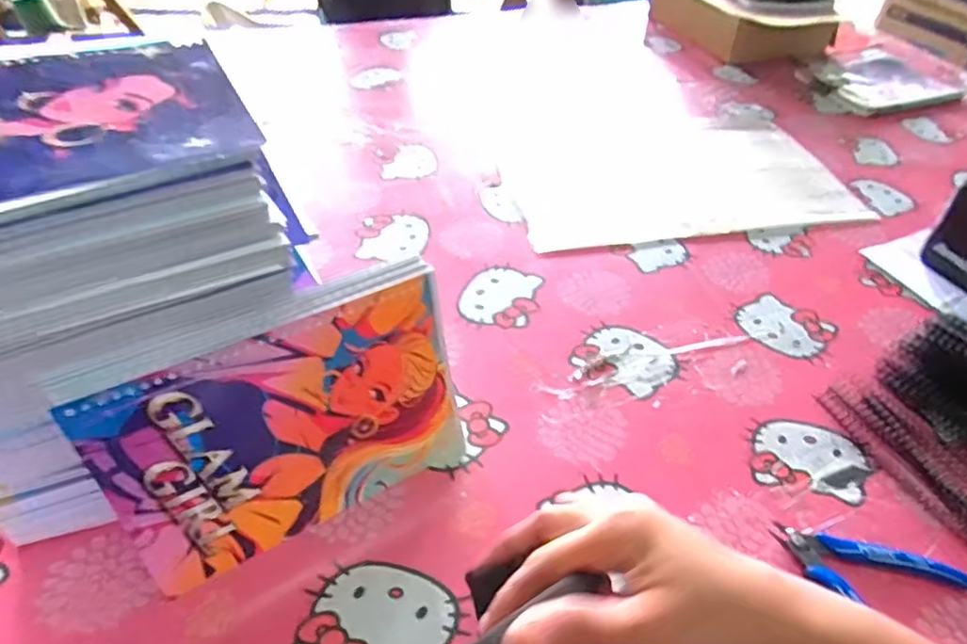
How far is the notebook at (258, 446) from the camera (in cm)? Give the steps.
Opposite edges: (106, 501), (445, 344)
True span ≈ 22.4 cm
Span in pixels = √((445 - 106)² + (501 - 344)²) = 374 px
Focal length ≈ 640 px
Depth = focal length × true span / span in pixels = 640 × 22.4 / 374 = 38.3 cm
